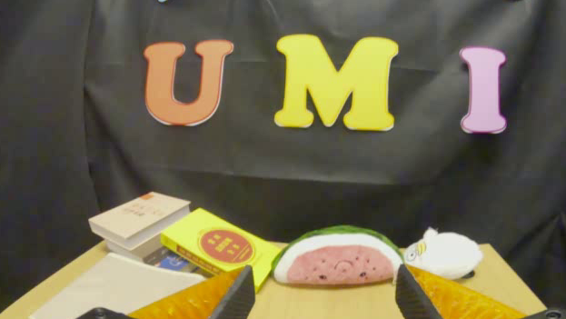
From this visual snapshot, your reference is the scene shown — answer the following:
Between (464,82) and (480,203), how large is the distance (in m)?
0.451

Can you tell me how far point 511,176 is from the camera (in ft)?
2.404

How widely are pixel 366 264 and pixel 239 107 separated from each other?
1.984 ft

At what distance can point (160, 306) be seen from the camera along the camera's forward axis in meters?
0.101

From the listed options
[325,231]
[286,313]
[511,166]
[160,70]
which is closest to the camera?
[286,313]

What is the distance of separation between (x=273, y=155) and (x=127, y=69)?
0.653 meters

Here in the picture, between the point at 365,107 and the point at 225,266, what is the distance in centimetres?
60.4

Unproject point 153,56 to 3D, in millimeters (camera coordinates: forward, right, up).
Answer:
(881, -465, 387)

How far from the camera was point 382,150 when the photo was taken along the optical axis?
2.645 feet

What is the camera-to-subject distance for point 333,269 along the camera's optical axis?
1.919 ft

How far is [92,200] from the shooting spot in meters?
0.966

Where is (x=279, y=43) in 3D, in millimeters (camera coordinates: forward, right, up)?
(811, -22, 394)

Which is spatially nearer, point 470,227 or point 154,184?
point 470,227

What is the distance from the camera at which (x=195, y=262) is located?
24.15 inches

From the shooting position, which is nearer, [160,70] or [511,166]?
[511,166]

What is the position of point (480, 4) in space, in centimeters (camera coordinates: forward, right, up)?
(64.1, 60.1, 56.4)

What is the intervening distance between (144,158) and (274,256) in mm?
595

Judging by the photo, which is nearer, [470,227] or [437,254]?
[437,254]

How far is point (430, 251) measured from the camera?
1.881 feet

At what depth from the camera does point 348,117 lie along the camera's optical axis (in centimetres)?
81.1

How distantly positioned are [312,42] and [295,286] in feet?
2.466

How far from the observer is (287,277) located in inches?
23.92

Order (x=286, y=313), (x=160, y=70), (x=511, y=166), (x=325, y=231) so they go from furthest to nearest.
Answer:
(x=160, y=70) → (x=511, y=166) → (x=325, y=231) → (x=286, y=313)
